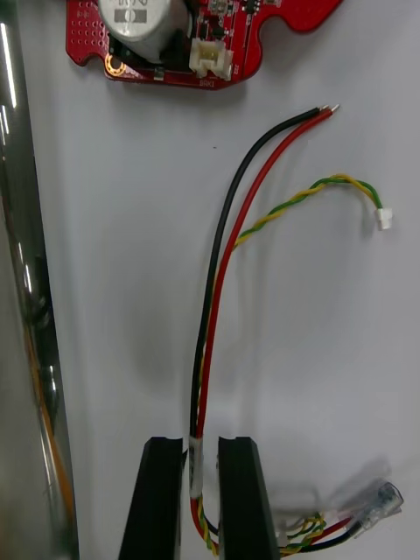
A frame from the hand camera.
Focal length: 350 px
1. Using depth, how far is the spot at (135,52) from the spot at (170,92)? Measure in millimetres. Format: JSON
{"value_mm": 17}
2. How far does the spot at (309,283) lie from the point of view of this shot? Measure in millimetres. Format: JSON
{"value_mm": 105}
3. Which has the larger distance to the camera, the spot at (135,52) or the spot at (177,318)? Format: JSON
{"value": "spot at (177,318)"}
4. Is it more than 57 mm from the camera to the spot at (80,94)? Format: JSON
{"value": true}
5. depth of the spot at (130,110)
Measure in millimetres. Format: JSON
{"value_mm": 95}
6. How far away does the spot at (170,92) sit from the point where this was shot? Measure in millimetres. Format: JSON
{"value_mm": 93}
